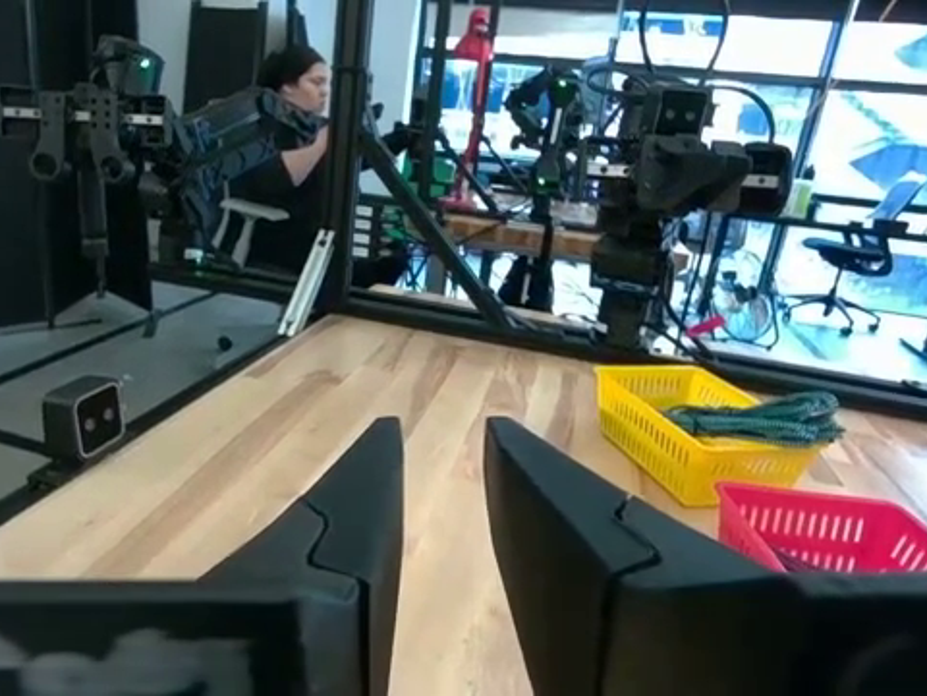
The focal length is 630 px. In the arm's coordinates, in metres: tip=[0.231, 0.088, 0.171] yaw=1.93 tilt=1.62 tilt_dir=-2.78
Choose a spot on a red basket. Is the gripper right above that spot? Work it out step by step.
Red basket: pixel (848, 534)
Going straight down, the gripper lands: below the picture
Error right in the picture ≈ 0.271 m
Error up in the picture ≈ 0.226 m
Picture right, in the arm's axes = (cos(yaw), sin(yaw)) = (cos(1.93), sin(1.93)) = (-0.352, 0.936)
Picture up, in the arm's axes = (-sin(yaw), cos(yaw)) = (-0.936, -0.352)
Move = error right × picture right + error up × picture up = 0.271 × (-0.352, 0.936) + 0.226 × (-0.936, -0.352) = (-0.307, 0.174) m
Target = tip + move = (0.231, 0.088) + (-0.307, 0.174) = (-0.076, 0.262) m
Distance to move = √((-0.307)² + 0.174²) = 0.353 m
Lined up (within 0.02 m)? 0.353 ≥ 0.02, so no
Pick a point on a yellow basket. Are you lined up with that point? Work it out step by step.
Yellow basket: pixel (690, 463)
Going straight down, the gripper lands: below the picture
Error right in the picture ≈ 0.203 m
Error up in the picture ≈ 0.296 m
Picture right, in the arm's axes = (cos(yaw), sin(yaw)) = (cos(1.93), sin(1.93)) = (-0.352, 0.936)
Picture up, in the arm's axes = (-sin(yaw), cos(yaw)) = (-0.936, -0.352)
Move = error right × picture right + error up × picture up = 0.203 × (-0.352, 0.936) + 0.296 × (-0.936, -0.352) = (-0.349, 0.086) m
Target = tip + move = (0.231, 0.088) + (-0.349, 0.086) = (-0.118, 0.174) m
Distance to move = √((-0.349)² + 0.086²) = 0.359 m
Lined up (within 0.02 m)? 0.359 ≥ 0.02, so no
